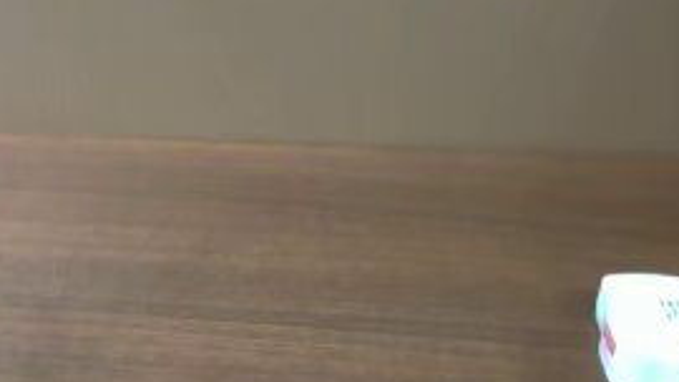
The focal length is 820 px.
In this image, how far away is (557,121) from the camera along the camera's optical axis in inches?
24.76

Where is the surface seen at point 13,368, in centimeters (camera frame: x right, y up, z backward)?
(-15.9, -8.6, -39.5)

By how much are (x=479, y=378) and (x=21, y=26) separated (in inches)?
17.18

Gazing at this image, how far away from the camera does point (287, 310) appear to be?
0.44 m

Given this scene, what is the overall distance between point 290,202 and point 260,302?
0.389 ft

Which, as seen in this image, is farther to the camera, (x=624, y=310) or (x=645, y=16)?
(x=645, y=16)

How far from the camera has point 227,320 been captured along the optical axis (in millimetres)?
434

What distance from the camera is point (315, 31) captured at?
60.5 cm

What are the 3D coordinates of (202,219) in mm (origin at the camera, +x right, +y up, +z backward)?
(-89, -19, -531)

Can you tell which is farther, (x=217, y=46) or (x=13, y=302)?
(x=217, y=46)

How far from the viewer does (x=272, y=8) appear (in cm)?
59.9

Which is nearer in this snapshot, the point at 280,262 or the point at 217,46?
the point at 280,262

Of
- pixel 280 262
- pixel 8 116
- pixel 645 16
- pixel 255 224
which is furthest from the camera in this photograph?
pixel 8 116

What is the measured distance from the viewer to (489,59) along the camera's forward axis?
1.999ft

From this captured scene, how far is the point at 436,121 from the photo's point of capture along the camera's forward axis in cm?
63.4

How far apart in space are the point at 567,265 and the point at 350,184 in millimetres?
163

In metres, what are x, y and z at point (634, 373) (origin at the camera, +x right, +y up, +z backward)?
(0.122, -0.075, -0.339)

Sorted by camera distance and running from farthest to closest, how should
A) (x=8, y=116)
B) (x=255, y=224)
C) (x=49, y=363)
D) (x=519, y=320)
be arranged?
(x=8, y=116)
(x=255, y=224)
(x=519, y=320)
(x=49, y=363)

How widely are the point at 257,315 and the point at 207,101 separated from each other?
0.807 ft

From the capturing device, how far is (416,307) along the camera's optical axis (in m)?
0.45

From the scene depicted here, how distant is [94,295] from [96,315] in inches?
0.71

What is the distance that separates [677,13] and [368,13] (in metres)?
0.22

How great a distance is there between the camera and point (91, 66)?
24.69 inches
